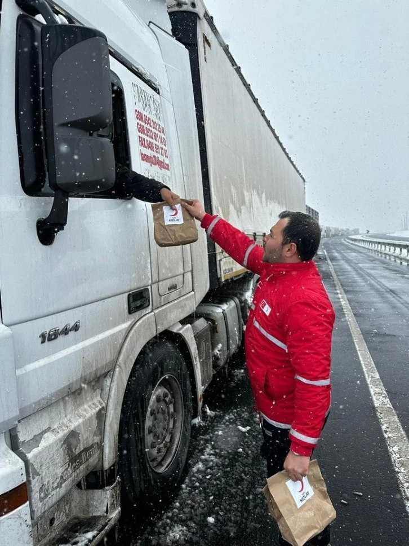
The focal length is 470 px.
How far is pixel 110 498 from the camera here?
88.9 inches

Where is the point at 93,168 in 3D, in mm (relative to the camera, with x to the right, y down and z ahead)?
(-392, -370, 1665)

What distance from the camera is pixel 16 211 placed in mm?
1693

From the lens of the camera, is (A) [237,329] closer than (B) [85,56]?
No

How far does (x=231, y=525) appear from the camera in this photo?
113 inches

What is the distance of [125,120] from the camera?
264cm

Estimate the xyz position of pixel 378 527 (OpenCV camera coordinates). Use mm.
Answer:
(1068, 1560, 2887)

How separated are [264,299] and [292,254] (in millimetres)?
266

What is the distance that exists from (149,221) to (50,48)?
1.30 meters

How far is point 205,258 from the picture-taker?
4043 millimetres

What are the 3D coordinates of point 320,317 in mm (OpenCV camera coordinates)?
(519, 198, 2104)

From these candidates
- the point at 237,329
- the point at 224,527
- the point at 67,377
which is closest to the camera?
the point at 67,377

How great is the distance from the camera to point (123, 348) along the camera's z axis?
2.42m

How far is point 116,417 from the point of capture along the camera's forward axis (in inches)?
91.9

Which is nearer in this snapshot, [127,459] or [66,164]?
[66,164]

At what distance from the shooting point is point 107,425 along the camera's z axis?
224 cm

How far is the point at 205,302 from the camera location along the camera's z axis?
5.20 metres

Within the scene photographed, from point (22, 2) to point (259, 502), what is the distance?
3.06m

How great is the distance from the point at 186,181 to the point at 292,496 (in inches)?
93.9

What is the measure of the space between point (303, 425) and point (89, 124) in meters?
1.50

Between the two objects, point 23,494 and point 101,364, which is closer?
point 23,494

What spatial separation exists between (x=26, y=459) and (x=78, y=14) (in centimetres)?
197

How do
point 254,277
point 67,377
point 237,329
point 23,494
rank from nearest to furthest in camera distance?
point 23,494, point 67,377, point 237,329, point 254,277
